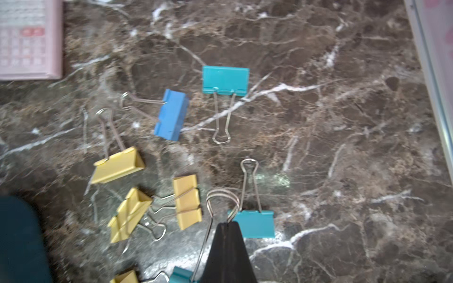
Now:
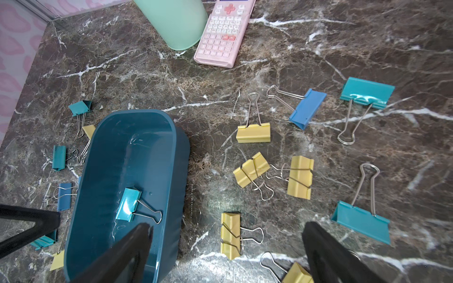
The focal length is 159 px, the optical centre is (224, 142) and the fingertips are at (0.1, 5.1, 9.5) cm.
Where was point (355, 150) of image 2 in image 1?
[233, 148]
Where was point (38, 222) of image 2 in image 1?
out of view
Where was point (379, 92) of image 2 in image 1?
[237, 78]
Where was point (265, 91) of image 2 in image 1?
[119, 102]
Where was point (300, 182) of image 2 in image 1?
[183, 211]
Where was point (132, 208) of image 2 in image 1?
out of view
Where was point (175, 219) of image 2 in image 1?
out of view
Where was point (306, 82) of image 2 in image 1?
[166, 79]
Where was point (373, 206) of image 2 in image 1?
[258, 202]
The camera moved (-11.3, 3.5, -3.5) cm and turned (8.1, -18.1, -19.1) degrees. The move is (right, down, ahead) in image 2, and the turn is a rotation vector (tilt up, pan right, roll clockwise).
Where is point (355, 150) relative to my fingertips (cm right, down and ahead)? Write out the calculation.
Same point in image 1: (233, 148)
Lens distortion: small
With the camera's turn undone = (233, 148) rotated by (-8.1, 18.1, 19.1) degrees = (279, 183)
Parallax in x = 279 - 355 = -76 px
Pixels from centre = 279 - 224 = 55 px
Depth = (focal length · move right - pixels from centre · move ahead) / parallax = (159 · (-11.3) - 55 · (-3.5)) / (-76) = (-1796.7 - (-192.5)) / (-76) = -1604.2 / (-76) = 21.1 cm
Right of the camera = (x - centre x) · depth / focal length = (355 - 224) · 21.1 / 159 = 17.4 cm
Down from the camera = (y - centre y) · depth / focal length = (150 - 142) · 21.1 / 159 = 1.1 cm
From the fingertips = (right, down, depth) - fingertips = (17.4, 1.1, 21.1) - (0.1, 5.1, 9.5) = (17.3, -4.0, 11.6) cm
If I closed now, would that point be between the fingertips? no
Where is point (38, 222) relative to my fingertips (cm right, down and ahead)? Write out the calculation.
Same point in image 1: out of view, so can't triangulate
Estimated depth ≈ 15.6 cm
Right of the camera ≈ -18.4 cm
Down from the camera ≈ 7.3 cm
From the fingertips = (right, down, depth) - fingertips = (-18.4, 7.3, 15.6) - (0.1, 5.1, 9.5) = (-18.5, 2.2, 6.1) cm
If I closed now, would that point be between the fingertips? no
